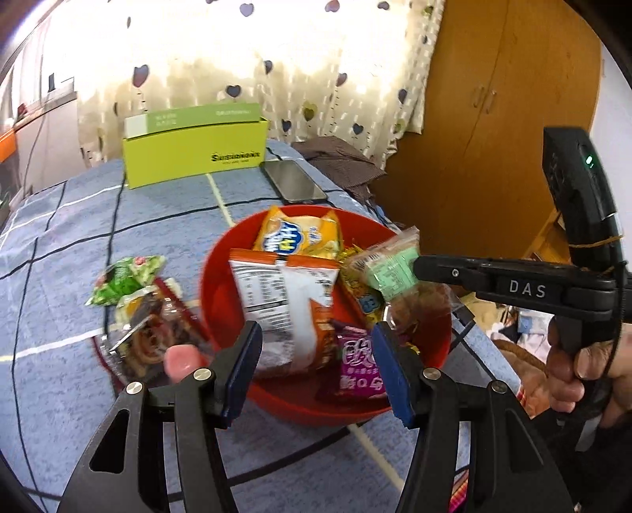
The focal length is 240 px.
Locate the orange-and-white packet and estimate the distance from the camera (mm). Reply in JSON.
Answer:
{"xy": [284, 300], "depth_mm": 159}

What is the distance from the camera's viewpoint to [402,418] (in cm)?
6.6

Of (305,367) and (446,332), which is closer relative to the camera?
(305,367)

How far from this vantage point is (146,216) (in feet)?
0.92

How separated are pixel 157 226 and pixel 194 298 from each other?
13.7 centimetres

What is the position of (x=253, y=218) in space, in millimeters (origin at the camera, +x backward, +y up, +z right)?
(-230, 46, -60)

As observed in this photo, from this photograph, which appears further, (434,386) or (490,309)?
(490,309)

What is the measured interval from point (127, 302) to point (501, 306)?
1016mm

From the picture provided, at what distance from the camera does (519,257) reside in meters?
0.63

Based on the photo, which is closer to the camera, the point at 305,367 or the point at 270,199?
the point at 305,367

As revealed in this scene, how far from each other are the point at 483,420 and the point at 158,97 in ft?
2.51

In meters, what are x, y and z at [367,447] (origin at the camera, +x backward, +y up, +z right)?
(-0.145, -0.142, 0.042)

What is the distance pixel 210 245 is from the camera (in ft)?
0.87

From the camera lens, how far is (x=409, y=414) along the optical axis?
6.1 centimetres

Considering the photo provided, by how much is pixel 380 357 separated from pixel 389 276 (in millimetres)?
93

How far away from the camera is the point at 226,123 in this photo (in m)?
0.35

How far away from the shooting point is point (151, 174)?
0.33 meters

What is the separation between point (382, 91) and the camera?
2.312 feet
